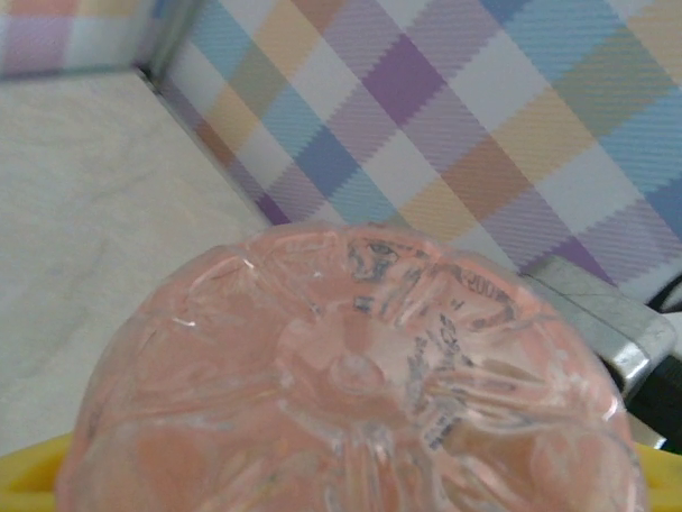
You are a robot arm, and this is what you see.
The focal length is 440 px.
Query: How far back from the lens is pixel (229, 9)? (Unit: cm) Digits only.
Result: 68.1
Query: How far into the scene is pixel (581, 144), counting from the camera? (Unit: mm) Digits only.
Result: 543
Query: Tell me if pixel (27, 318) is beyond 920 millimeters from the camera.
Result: no
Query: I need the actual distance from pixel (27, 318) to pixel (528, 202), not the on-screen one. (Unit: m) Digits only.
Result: 0.608
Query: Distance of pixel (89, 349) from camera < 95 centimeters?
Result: yes
